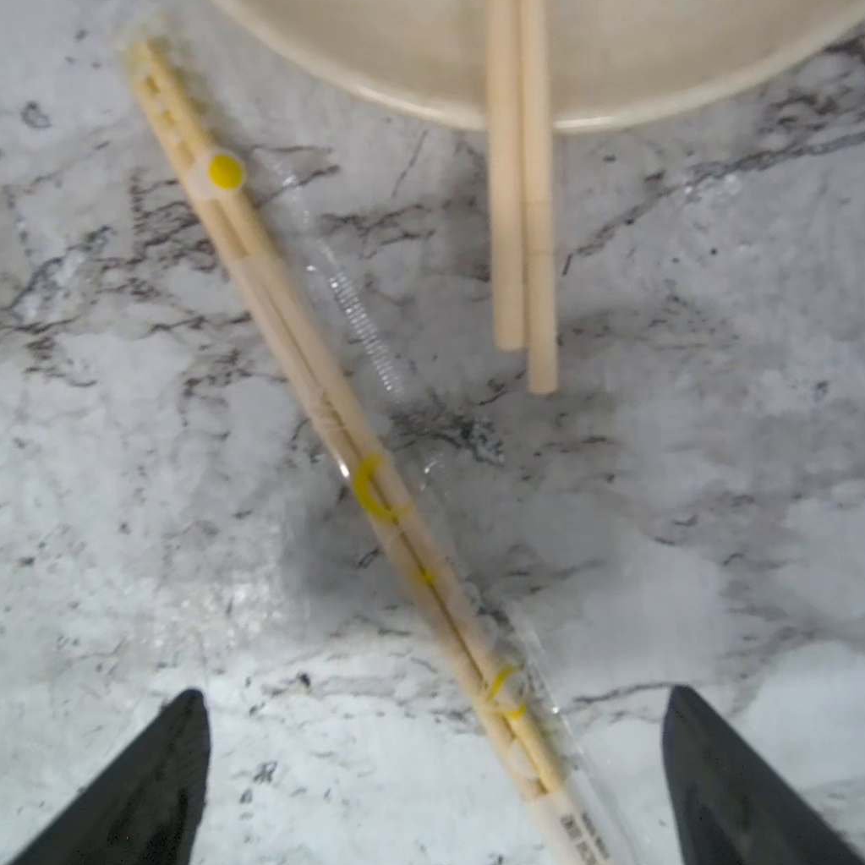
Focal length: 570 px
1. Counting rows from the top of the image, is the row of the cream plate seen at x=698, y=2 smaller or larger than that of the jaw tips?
The row number is smaller for the cream plate seen at x=698, y=2.
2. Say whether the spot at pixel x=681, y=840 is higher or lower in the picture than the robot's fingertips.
The spot at pixel x=681, y=840 is lower in the picture.
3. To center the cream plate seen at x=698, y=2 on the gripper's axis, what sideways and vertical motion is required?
It's 1.6 inches right and 4.0 inches up in the gripper's frame.
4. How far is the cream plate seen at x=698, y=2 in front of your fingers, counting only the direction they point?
Something like 1.9 inches.
